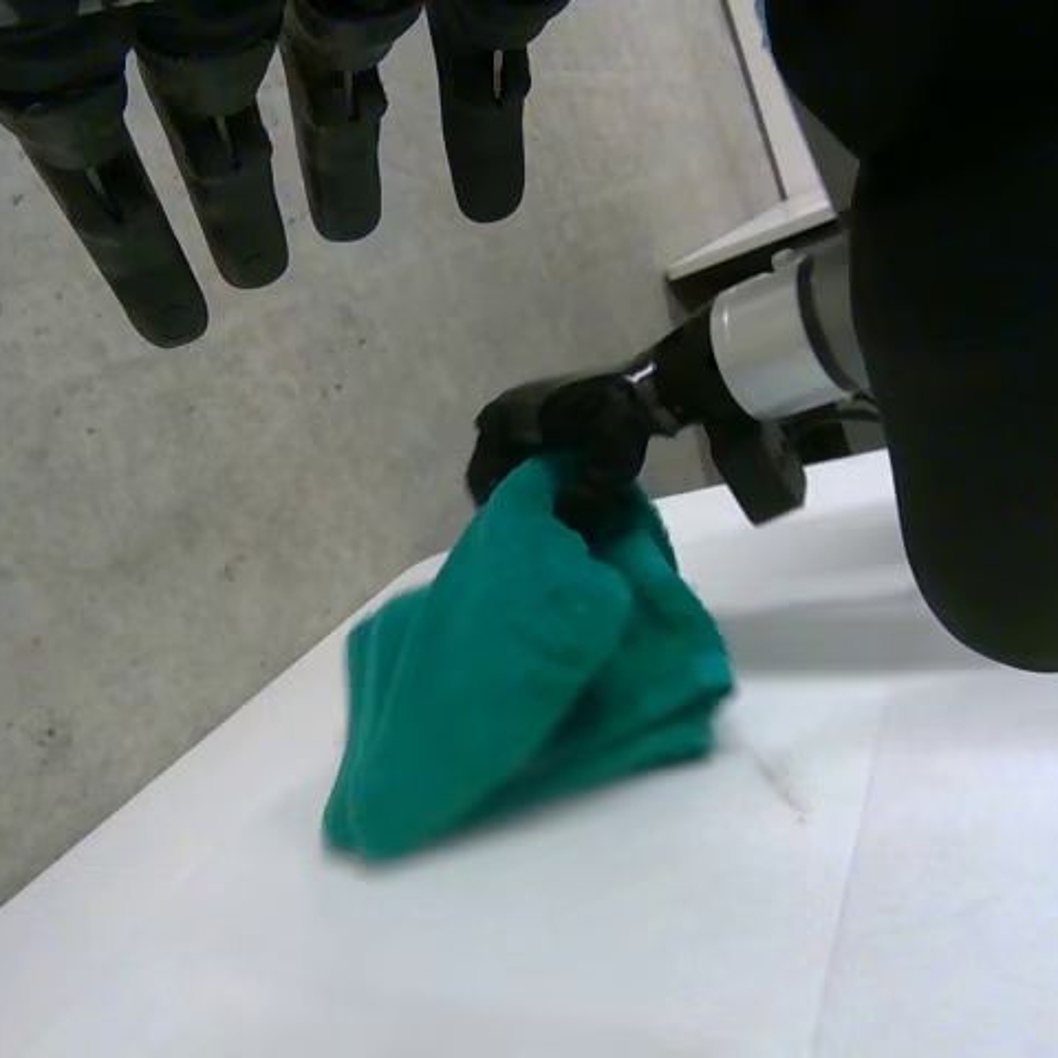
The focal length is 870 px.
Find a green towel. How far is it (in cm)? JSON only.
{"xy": [558, 666], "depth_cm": 38.4}
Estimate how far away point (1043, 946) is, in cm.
25.5
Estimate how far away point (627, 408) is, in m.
0.41
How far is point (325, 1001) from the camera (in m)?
0.35
